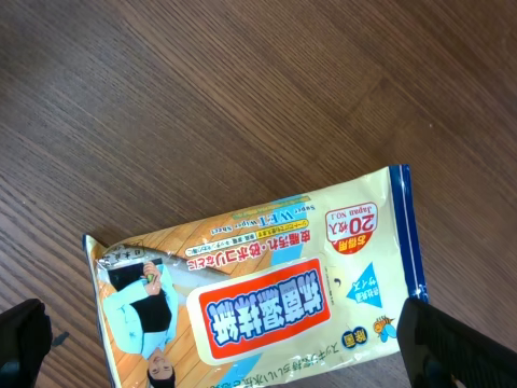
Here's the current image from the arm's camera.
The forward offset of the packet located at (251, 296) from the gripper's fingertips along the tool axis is 9.4 cm.
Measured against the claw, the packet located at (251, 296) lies right.
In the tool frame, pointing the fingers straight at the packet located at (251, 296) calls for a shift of 1.7 cm right and 7.8 cm down.
